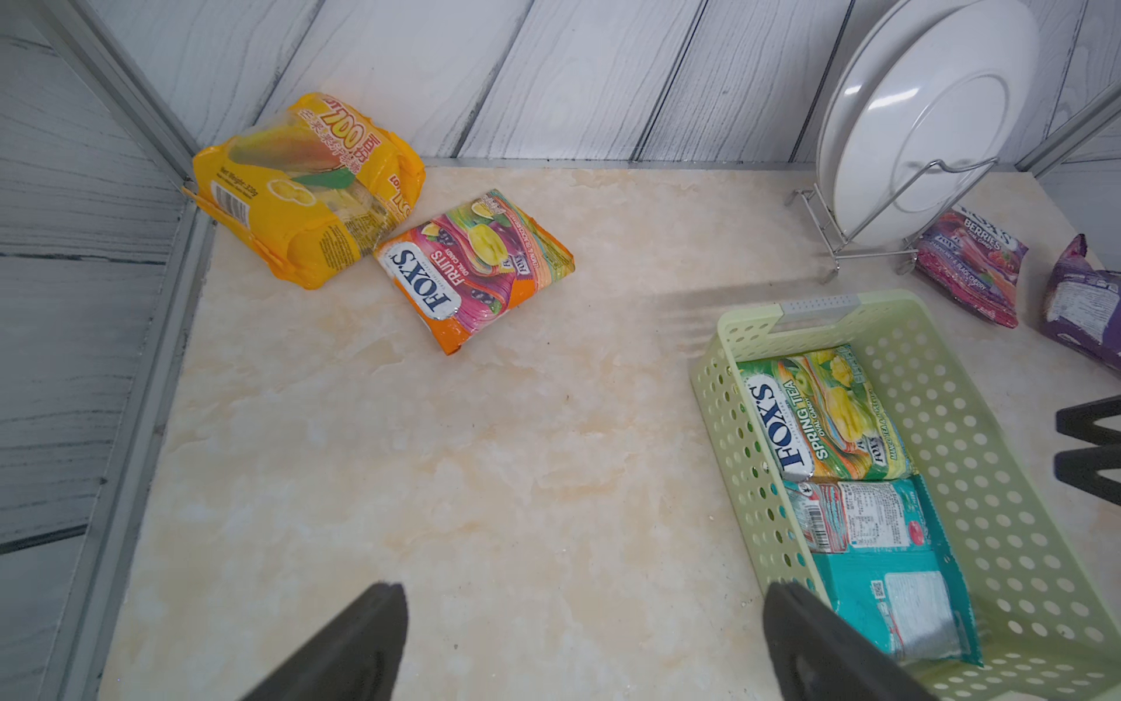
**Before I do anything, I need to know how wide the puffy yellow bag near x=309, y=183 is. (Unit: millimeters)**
156 millimeters

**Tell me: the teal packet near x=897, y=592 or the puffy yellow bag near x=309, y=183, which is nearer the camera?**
the teal packet

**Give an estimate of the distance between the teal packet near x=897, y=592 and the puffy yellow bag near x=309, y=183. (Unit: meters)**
0.581 meters

